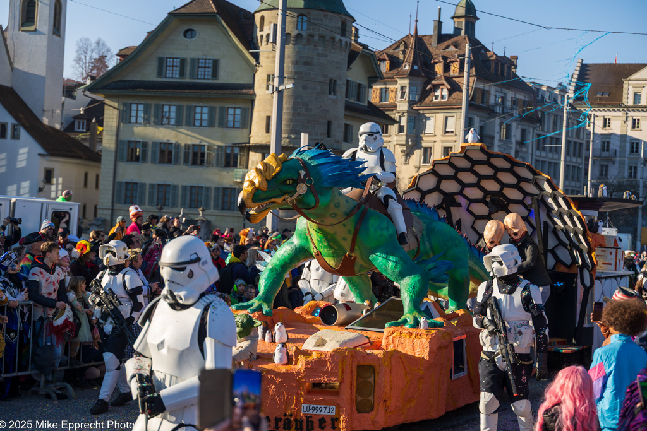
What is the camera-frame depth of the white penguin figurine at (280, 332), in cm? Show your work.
Edge pixels: (280, 322), (280, 343)
Real size across the line of sight ~ 20.6 cm
Size in the image = 343 - 322 = 21 px
Focal length ~ 750 px
Depth = focal length * real size / size in the image = 750 * 20.6 / 21 = 735.7 cm
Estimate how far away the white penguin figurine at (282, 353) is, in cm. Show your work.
Edge pixels: (281, 342), (281, 364)
Real size across the line of sight ~ 20.0 cm
Size in the image = 364 - 342 = 22 px
Depth = focal length * real size / size in the image = 750 * 20.0 / 22 = 681.8 cm
